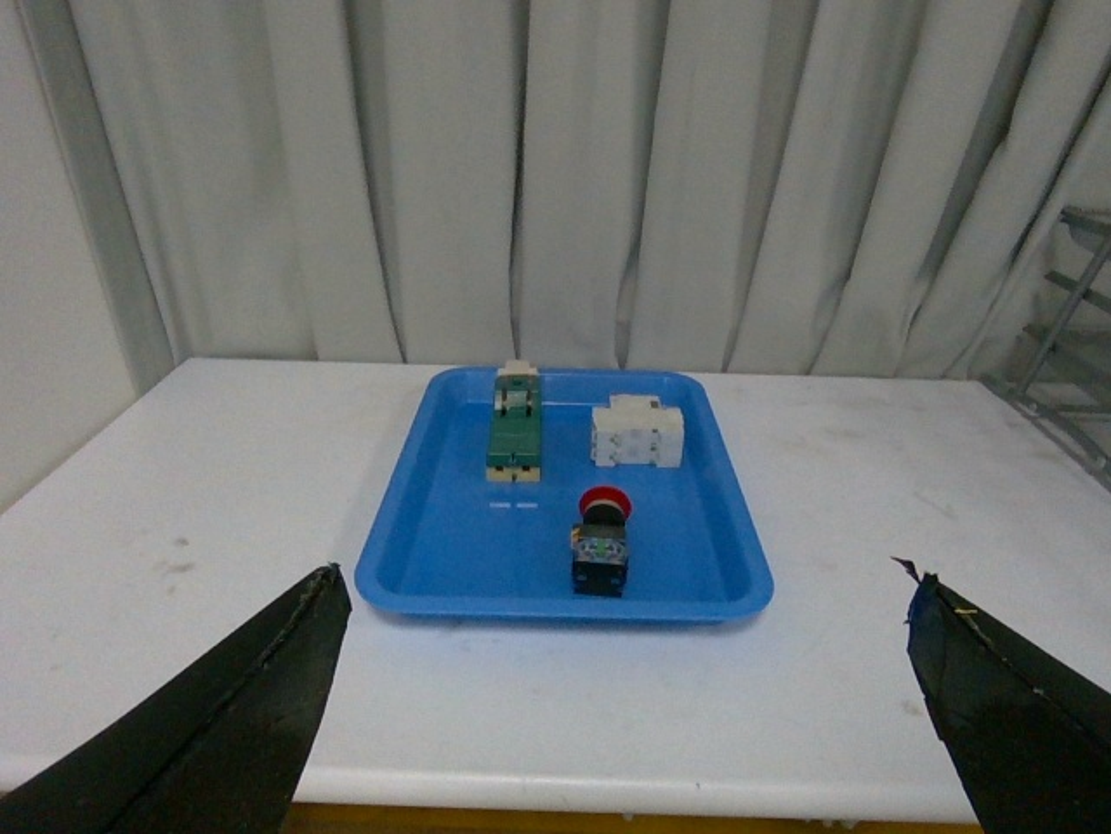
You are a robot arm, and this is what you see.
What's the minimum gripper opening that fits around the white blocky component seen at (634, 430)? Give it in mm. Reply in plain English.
About 75 millimetres across.
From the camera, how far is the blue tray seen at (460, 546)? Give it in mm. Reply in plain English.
502 millimetres from the camera.
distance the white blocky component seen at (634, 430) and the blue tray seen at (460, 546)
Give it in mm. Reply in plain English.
Roughly 174 millimetres in a straight line.
